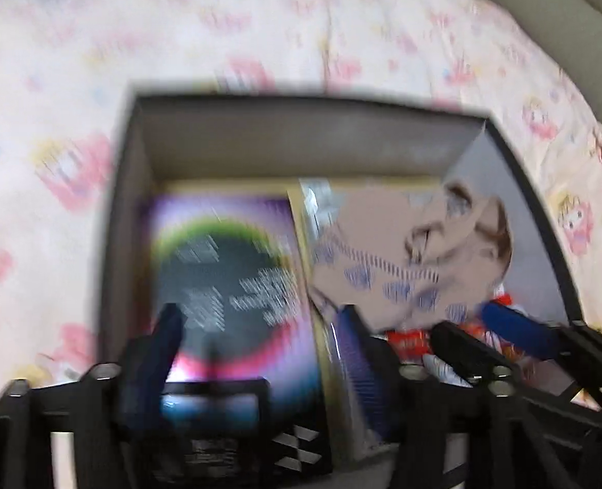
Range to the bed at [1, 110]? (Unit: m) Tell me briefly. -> Looks like 0.237 m.
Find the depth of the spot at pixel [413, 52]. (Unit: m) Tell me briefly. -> I'd estimate 0.444 m.
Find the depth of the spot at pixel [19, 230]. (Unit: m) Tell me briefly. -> Close to 0.198 m.
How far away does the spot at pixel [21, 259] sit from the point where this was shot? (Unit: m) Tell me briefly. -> 0.190 m or so.
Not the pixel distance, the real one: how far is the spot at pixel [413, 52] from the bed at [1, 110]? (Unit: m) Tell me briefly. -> I get 0.630 m.
